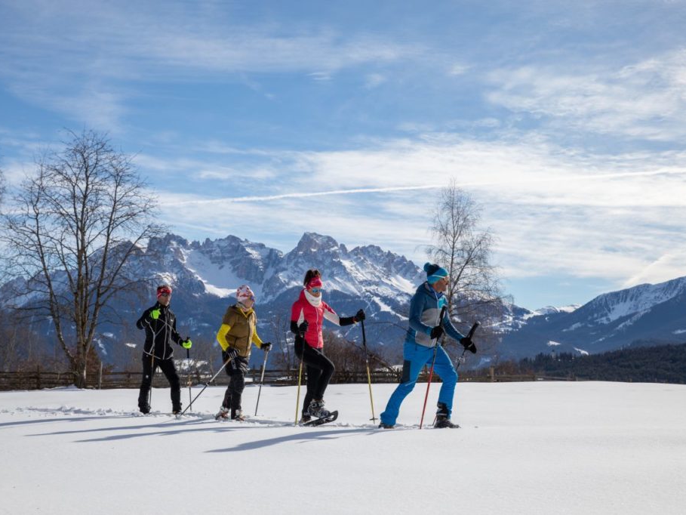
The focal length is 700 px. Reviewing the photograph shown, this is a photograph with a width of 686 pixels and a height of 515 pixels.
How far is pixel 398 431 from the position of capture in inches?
307

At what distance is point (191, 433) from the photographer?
7.88 meters

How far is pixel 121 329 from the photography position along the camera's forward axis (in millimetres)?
25935

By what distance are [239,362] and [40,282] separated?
58.0 ft

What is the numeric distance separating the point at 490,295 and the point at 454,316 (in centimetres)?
245

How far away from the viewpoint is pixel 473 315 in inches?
1377

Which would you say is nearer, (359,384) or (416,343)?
(416,343)

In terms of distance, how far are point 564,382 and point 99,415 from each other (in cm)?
1736

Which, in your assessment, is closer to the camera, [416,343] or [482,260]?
[416,343]

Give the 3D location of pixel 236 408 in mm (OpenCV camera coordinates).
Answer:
(-1497, 2129, 9811)

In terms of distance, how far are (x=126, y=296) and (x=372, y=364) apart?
67.8ft

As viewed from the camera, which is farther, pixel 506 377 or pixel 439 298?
pixel 506 377

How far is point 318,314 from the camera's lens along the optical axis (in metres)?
9.50

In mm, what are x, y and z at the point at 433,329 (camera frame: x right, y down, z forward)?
(1093, 870, 8458)

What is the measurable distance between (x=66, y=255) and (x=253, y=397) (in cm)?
1289

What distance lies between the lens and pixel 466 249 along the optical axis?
34.6 meters

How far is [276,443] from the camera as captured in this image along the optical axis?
6900mm

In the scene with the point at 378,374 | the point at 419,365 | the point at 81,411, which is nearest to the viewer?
the point at 419,365

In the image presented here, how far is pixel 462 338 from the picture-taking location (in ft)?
27.8

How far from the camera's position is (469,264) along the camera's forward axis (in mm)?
34523

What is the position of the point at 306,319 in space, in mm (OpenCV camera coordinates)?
(-488, 839, 9415)

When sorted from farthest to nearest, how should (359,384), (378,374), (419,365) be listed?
(378,374) → (359,384) → (419,365)

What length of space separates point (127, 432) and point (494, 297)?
28.1 m
